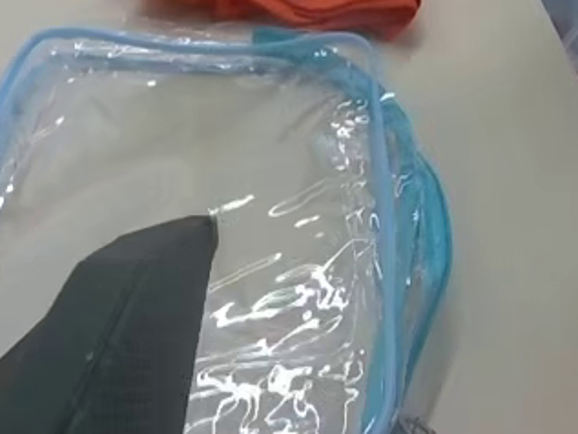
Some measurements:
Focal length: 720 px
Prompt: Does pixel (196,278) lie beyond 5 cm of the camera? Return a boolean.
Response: true

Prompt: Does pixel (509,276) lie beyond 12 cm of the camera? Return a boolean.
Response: true

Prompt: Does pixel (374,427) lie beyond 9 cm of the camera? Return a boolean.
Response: true

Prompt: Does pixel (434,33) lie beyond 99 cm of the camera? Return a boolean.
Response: false

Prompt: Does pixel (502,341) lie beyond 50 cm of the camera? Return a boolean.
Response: false

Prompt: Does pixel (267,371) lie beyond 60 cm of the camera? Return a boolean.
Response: false

